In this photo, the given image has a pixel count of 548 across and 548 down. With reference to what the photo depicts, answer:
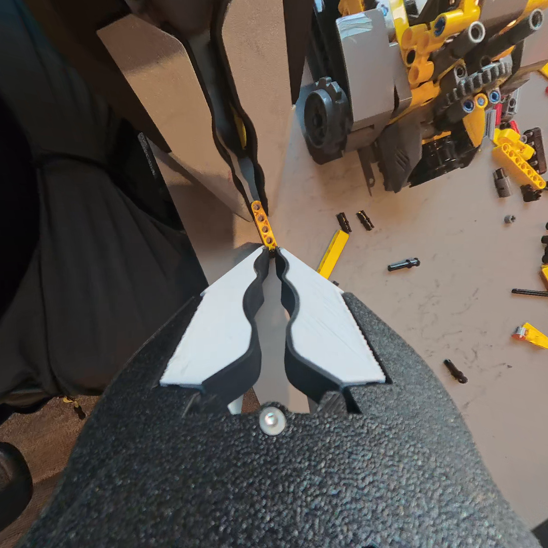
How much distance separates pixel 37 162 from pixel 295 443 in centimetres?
32.0

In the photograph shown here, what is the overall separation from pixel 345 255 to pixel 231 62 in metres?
0.133

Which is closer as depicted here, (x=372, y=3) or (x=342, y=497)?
(x=342, y=497)

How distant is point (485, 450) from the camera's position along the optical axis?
0.218 metres

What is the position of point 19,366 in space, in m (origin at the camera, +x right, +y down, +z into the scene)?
(-0.234, 0.086, 0.212)

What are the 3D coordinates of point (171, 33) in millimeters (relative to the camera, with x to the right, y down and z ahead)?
(-36, -85, 81)

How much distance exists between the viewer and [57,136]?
0.233 metres

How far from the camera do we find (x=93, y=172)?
25.2 cm

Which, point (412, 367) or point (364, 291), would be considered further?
point (364, 291)

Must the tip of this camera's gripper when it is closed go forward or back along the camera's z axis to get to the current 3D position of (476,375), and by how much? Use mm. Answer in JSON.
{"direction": "forward", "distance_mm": 57}

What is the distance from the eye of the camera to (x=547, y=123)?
0.656 ft

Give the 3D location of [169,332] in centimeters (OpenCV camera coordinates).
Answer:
(-3.6, 2.0, 7.9)

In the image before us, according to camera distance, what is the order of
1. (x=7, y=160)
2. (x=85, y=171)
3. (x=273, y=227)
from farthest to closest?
1. (x=85, y=171)
2. (x=7, y=160)
3. (x=273, y=227)

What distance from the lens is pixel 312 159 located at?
0.168 metres

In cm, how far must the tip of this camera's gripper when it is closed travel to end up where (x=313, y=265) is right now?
3.8

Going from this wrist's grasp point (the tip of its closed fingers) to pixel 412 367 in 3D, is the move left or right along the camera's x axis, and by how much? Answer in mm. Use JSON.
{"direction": "right", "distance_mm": 41}

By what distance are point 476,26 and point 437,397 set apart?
145 mm

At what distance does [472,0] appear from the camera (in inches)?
3.62

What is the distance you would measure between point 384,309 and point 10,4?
438 millimetres

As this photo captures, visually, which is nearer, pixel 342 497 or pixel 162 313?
pixel 342 497

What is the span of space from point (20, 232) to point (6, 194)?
3.2 cm

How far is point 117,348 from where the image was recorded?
0.239 m

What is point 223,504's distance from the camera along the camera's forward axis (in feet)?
0.132

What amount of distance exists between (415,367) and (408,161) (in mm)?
123

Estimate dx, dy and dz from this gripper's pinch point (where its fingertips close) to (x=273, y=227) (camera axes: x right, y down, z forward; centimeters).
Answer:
(0.0, -1.9, 1.4)

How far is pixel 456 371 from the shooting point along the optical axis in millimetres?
199

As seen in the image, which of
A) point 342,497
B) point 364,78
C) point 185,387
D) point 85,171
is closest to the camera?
point 342,497
